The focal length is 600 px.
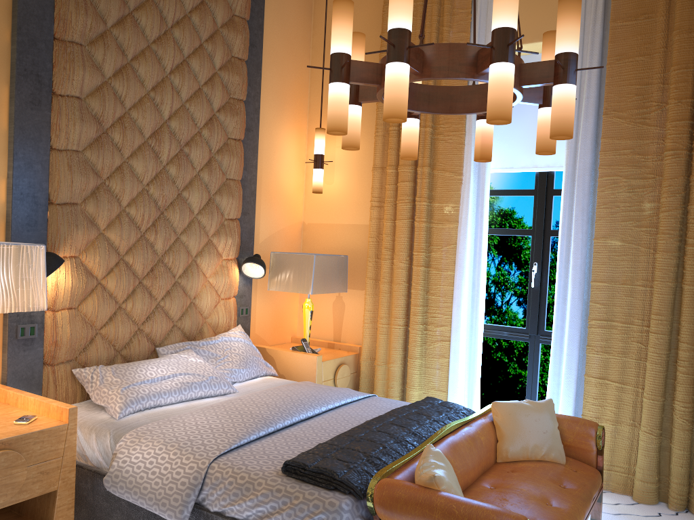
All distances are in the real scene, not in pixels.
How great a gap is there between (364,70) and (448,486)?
1673 mm

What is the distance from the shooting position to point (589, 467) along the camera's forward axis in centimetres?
320

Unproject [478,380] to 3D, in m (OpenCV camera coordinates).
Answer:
(0.96, 0.79, 4.39)

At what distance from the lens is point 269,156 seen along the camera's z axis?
486 centimetres

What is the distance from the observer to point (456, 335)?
4.38m

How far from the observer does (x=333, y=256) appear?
4.61m

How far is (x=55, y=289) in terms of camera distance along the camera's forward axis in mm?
3267

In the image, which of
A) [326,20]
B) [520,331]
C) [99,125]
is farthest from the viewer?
[326,20]

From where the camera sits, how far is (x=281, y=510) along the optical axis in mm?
2353

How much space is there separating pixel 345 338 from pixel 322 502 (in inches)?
111

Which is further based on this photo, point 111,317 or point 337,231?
point 337,231

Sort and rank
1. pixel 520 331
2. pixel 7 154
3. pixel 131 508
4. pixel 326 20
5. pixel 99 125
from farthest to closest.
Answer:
pixel 326 20 > pixel 520 331 > pixel 99 125 > pixel 7 154 > pixel 131 508

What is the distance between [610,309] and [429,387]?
1.41 meters

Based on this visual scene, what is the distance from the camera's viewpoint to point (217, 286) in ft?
14.2

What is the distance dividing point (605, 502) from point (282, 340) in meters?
2.73

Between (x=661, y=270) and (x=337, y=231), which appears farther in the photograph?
(x=337, y=231)

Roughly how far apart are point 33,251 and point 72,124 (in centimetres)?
96

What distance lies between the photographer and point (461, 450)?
2.85 m

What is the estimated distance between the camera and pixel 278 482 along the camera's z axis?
2420mm

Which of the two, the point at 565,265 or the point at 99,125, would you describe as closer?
the point at 99,125

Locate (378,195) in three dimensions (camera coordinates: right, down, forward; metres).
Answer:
(0.25, -0.61, 4.70)

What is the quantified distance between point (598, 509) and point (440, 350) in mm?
1566

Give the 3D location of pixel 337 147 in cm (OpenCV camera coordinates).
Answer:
(-8, -106, 511)
